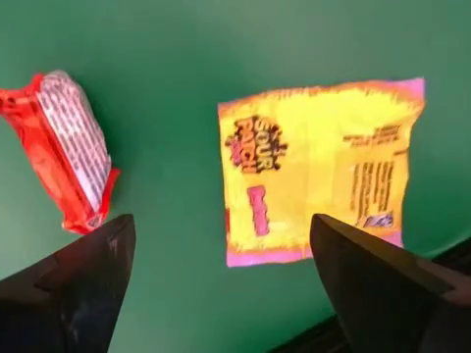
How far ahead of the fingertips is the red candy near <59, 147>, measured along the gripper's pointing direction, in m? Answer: 0.016 m.
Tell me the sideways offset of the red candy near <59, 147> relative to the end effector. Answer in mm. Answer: Around 60 mm left.
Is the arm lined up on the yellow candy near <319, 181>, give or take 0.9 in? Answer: No.
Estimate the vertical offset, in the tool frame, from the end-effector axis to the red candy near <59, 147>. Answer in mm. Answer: Go 24 mm up.
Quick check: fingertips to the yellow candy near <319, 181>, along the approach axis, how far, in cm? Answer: I'd say 2.7 cm.
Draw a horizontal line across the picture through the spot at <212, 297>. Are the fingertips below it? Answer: No.
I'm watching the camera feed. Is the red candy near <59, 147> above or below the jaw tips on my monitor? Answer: In the frame, the red candy near <59, 147> is above the jaw tips.
